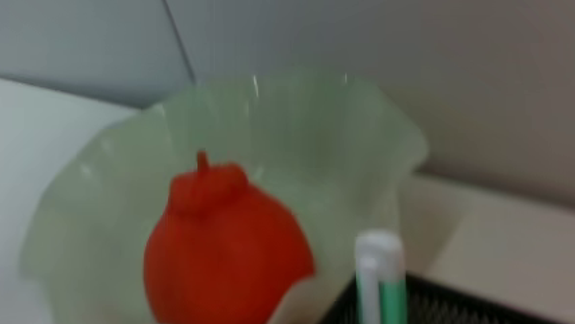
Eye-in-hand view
Q: True or false: the orange near (223, 256) is not smaller than the plate near (70, 230) in real life?
A: false
Q: Sliding the plate near (70, 230) straight sideways out of the frame, which way is the longer trip, left or right?
A: right
Q: Which would need the smaller protective sleeve, the orange near (223, 256) or the plate near (70, 230)?
A: the orange
